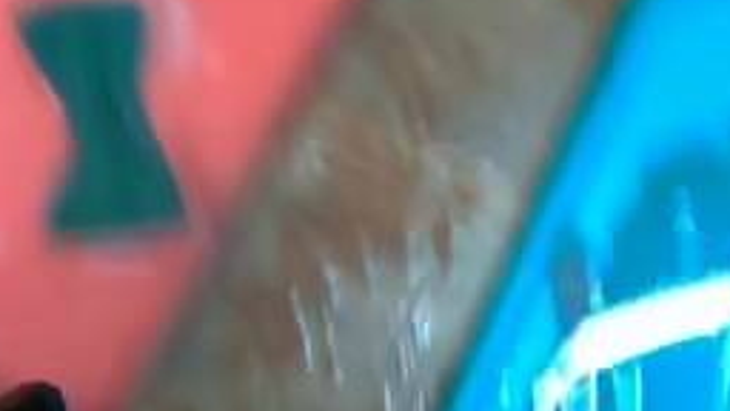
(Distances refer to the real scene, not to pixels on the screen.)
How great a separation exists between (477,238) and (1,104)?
7.17 inches

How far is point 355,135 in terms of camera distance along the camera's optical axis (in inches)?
14.47

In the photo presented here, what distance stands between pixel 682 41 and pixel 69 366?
0.863 feet

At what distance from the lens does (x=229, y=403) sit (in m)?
0.353

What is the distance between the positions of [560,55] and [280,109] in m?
0.114

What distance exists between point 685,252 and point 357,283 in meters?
0.129

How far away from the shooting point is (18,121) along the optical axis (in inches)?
14.26

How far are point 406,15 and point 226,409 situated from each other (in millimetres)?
164

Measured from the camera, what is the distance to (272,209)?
363 millimetres

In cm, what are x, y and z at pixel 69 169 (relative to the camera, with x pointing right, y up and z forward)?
(-10.5, 1.4, 35.9)

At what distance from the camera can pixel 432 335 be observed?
14.01 inches

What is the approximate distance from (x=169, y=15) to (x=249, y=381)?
0.461 feet

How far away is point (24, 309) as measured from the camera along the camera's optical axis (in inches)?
13.88

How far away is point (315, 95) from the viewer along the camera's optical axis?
367mm

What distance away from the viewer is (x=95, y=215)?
357 millimetres

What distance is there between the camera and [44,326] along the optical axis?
352 millimetres

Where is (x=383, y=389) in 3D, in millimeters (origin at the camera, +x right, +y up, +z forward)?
(8, -67, 353)

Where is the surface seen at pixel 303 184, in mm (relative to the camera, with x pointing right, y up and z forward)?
(-22, 9, 365)
